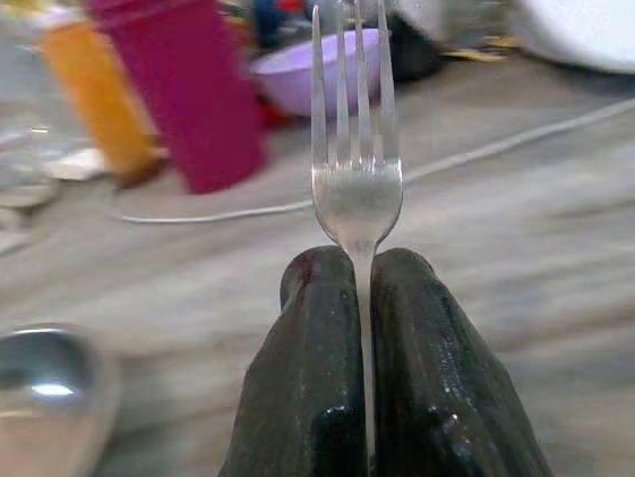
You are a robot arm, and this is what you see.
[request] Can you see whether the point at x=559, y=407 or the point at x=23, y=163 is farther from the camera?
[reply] the point at x=23, y=163
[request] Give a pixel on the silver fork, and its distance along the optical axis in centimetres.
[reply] x=358, y=196, 11.5 cm
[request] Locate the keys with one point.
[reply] not in view
